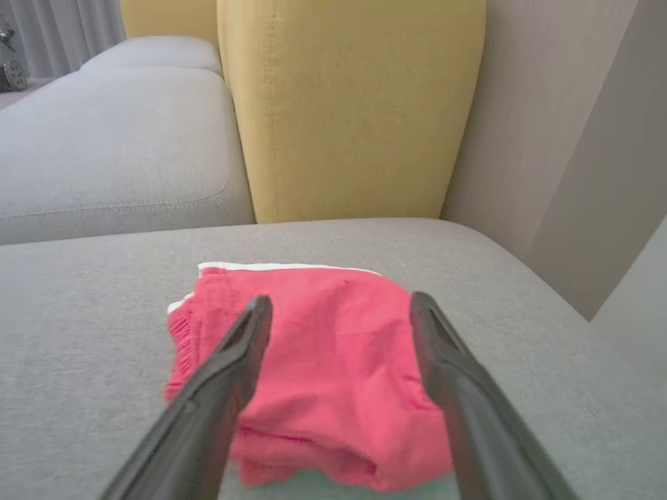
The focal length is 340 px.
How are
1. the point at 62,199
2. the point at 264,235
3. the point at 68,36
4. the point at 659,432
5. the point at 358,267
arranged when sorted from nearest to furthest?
1. the point at 659,432
2. the point at 358,267
3. the point at 264,235
4. the point at 62,199
5. the point at 68,36

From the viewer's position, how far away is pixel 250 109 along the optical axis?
47.6cm

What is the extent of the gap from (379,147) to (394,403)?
1.219ft

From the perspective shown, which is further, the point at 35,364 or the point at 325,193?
the point at 325,193

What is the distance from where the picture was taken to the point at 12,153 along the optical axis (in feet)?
1.776

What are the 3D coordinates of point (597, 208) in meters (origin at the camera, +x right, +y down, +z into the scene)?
(0.341, -0.054, 0.437)

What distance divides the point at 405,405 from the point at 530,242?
1.199ft

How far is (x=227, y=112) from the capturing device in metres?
0.921

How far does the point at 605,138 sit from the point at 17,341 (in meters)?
0.569

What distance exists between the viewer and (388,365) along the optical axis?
198mm

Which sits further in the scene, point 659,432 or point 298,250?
point 298,250

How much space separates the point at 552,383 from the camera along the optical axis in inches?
9.13

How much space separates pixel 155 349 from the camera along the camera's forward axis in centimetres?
22.5

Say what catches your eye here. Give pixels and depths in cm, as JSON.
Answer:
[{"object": "red garment", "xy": [335, 388], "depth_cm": 17.6}]

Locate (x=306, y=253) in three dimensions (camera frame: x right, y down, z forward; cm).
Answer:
(-2.7, 0.4, 34.4)

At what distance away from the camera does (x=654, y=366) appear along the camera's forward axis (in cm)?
49.8

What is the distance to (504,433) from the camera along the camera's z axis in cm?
6.1

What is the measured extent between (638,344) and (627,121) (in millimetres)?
371
